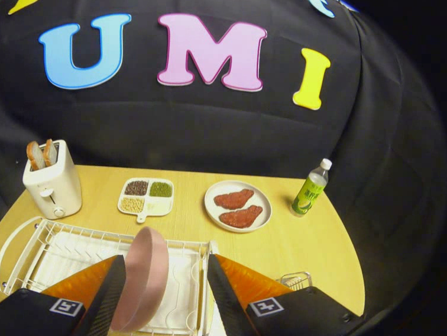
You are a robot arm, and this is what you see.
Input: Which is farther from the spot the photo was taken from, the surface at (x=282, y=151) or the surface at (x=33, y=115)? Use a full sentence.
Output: Given the surface at (x=282, y=151) and the surface at (x=33, y=115), the farther one from the lens is the surface at (x=282, y=151).
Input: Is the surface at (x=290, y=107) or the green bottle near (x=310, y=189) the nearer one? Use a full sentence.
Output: In the comparison between the surface at (x=290, y=107) and the green bottle near (x=310, y=189), the closer to the camera is the green bottle near (x=310, y=189).
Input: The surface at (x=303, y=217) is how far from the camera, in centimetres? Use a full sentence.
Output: The range from the camera to the surface at (x=303, y=217) is 56.4 centimetres.
